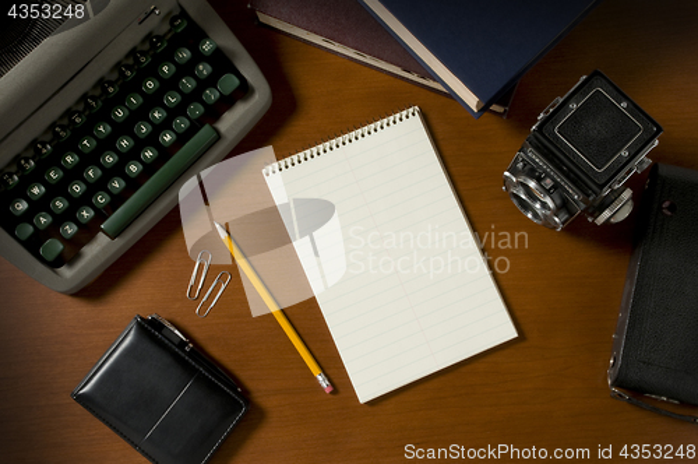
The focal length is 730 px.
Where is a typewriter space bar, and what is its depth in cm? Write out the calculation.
Location: (159, 180)
Opposite edges: (106, 234), (214, 129)
Size in pixels = sqrt((214 - 106)^2 + (234 - 129)^2) = 151 px
True size ≈ 13.1 cm
Distance from the camera = focal length * true size / size in pixels = 730 * 13.1 / 151 = 63.3 cm
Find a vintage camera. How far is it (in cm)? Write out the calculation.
Location: (582, 155)
Opposite edges: (529, 218), (630, 99)
Size in pixels = sqrt((630 - 529)^2 + (218 - 99)^2) = 156 px
True size ≈ 11.9 cm
Distance from the camera = focal length * true size / size in pixels = 730 * 11.9 / 156 = 55.7 cm
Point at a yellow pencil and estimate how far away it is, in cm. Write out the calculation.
Location: (274, 308)
Opposite edges: (214, 221), (330, 390)
Size in pixels = sqrt((330 - 214)^2 + (390 - 221)^2) = 205 px
True size ≈ 18.3 cm
Distance from the camera = focal length * true size / size in pixels = 730 * 18.3 / 205 = 65.2 cm
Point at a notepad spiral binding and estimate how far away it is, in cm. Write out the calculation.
Location: (339, 141)
Opposite edges: (264, 172), (419, 109)
Size in pixels = sqrt((419 - 264)^2 + (172 - 109)^2) = 167 px
True size ≈ 15.3 cm
Distance from the camera = focal length * true size / size in pixels = 730 * 15.3 / 167 = 66.9 cm
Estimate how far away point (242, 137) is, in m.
0.66
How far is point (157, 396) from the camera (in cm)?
63.2
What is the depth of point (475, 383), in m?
0.65
